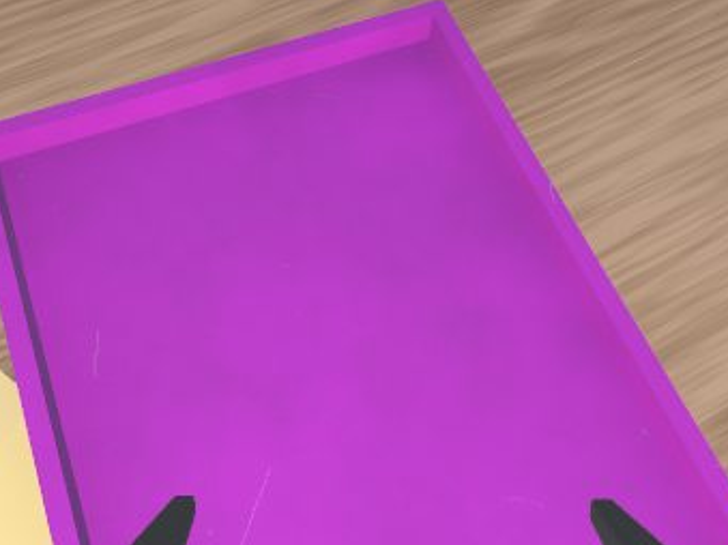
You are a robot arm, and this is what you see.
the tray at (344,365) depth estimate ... 22.4 centimetres.
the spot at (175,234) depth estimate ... 24.0 centimetres.
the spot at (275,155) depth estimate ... 25.6 centimetres.
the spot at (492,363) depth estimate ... 22.8 centimetres.
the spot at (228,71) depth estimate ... 25.5 centimetres.
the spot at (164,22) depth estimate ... 28.6 centimetres.
